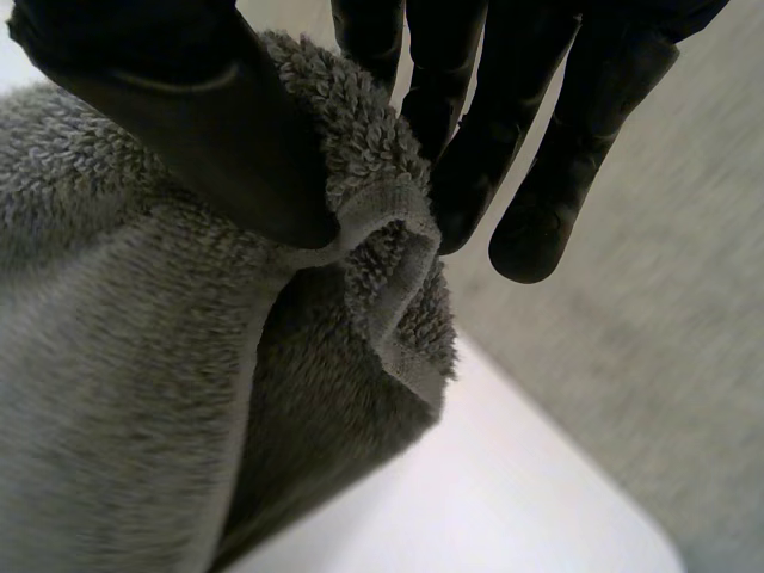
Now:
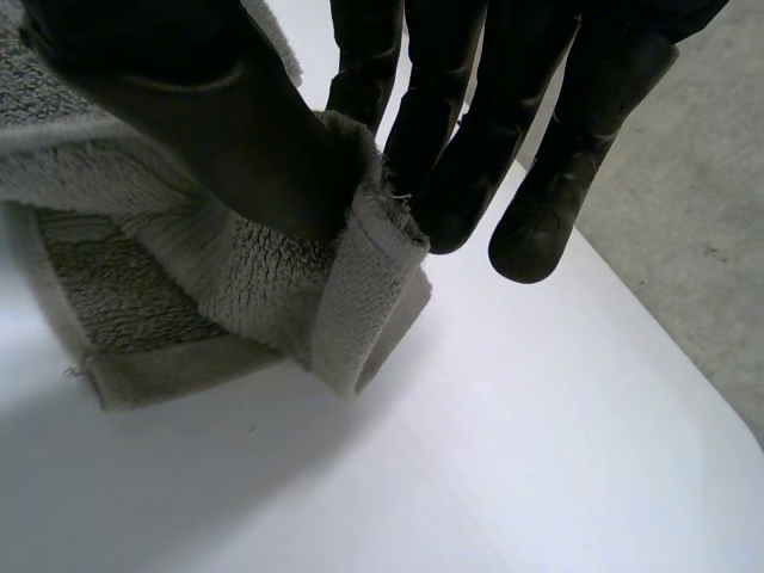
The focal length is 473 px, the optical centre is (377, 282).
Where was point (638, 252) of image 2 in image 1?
[537, 373]
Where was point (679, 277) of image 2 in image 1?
[577, 395]
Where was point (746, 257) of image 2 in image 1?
[629, 374]
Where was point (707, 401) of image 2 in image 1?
[615, 521]
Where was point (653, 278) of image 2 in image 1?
[555, 397]
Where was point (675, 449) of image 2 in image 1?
out of view
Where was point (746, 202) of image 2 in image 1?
[618, 325]
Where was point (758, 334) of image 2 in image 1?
[655, 446]
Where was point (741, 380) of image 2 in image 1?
[650, 490]
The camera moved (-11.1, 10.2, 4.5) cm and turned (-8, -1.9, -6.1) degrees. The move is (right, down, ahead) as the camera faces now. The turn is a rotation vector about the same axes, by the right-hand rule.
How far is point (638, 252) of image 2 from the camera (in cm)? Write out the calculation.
Match in image 1: (537, 373)
Lens distortion: small
Without the rotation = (537, 373) rotated by (8, 1.9, 6.1) degrees = (544, 324)
Parallax in x = 544 - 638 = -94 px
Pixels from centre = 544 - 377 = 167 px
Depth = (focal length * move right - pixels from centre * move ahead) / parallax = (473 * (-11.1) - 167 * 4.5) / (-94) = (-5250.3 - 751.5) / (-94) = -6001.8 / (-94) = 63.8 cm
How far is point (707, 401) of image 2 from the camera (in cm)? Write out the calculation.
Match in image 1: (615, 521)
Lens distortion: small
Without the rotation = (615, 521) rotated by (8, 1.9, 6.1) degrees = (597, 469)
Parallax in x = 597 - 707 = -110 px
Pixels from centre = 597 - 377 = 220 px
Depth = (focal length * move right - pixels from centre * move ahead) / parallax = (473 * (-11.1) - 220 * 4.5) / (-110) = (-5250.3 - 990) / (-110) = -6240.3 / (-110) = 56.7 cm
